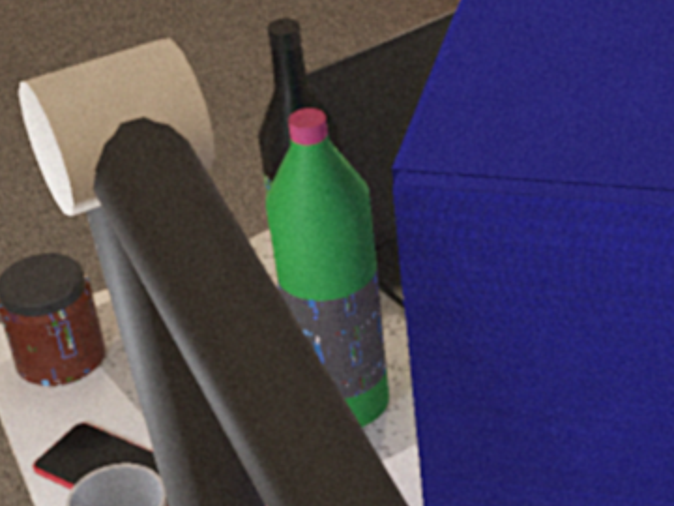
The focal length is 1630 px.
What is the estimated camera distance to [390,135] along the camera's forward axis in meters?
1.696

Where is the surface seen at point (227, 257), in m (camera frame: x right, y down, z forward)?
(-0.055, 0.002, 0.832)

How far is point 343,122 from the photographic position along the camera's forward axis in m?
1.670

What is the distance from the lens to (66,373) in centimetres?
157.0

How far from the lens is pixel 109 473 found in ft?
4.441

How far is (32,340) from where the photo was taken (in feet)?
5.060

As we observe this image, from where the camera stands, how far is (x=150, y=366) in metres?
0.966

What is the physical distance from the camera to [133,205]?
0.860 meters

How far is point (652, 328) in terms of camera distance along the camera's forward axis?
94.1 cm

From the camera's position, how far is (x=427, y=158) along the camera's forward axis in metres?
0.944
